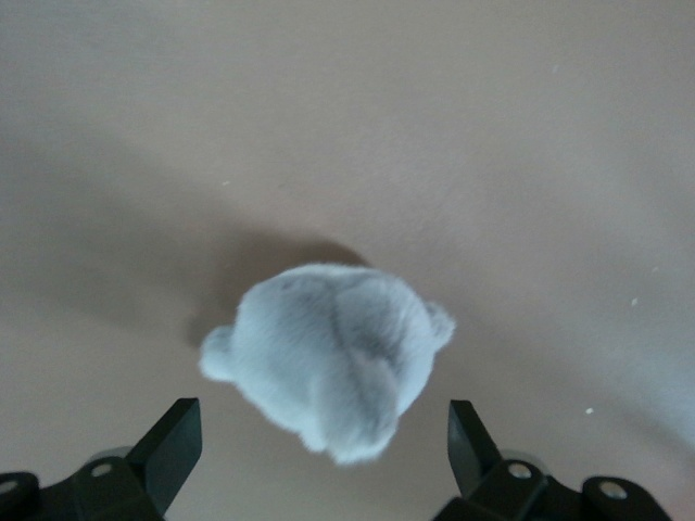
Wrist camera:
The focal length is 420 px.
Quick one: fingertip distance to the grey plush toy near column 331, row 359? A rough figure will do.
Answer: about 3 centimeters
